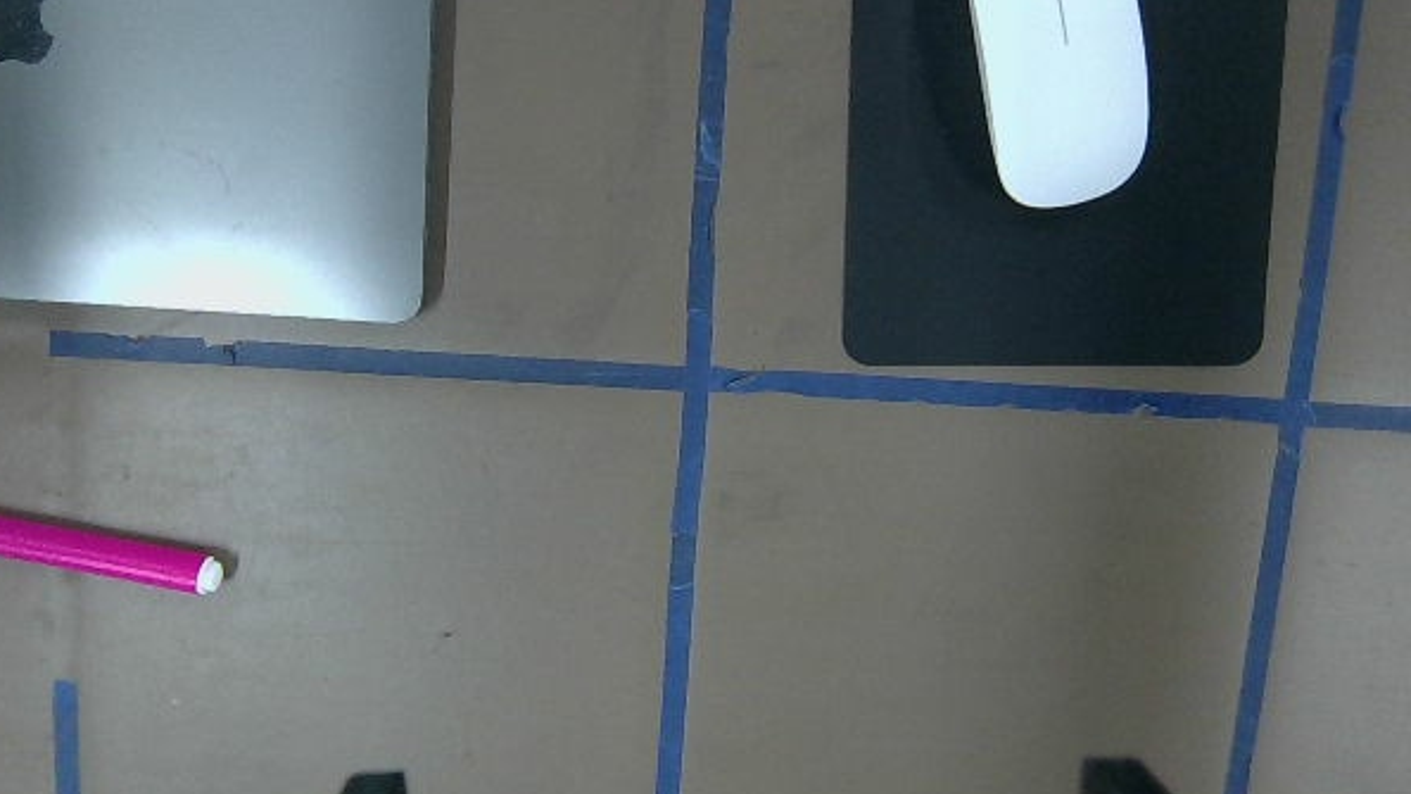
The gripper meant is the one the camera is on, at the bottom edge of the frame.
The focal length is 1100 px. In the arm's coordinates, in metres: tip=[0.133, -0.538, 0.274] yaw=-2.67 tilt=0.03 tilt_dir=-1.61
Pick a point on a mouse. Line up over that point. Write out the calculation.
Mouse: pixel (1055, 5)
Spot straight below the gripper: (678, 479)
Error right in the image ≈ 0.136 m
Error up in the image ≈ 0.171 m
Image right, in the arm's axes = (cos(yaw), sin(yaw)) = (cos(-2.67), sin(-2.67)) = (-0.891, -0.454)
Image up, in the arm's axes = (-sin(yaw), cos(yaw)) = (0.454, -0.891)
Move = error right · image right + error up · image up = 0.136 · (-0.891, -0.454) + 0.171 · (0.454, -0.891) = (-0.044, -0.214) m
Goal = tip + move = (0.133, -0.538) + (-0.044, -0.214) = (0.089, -0.752) m
Distance to move = √((-0.044)² + (-0.214)²) = 0.218 m
Lined up already (within 0.02 m)? 0.218 ≥ 0.02, so no
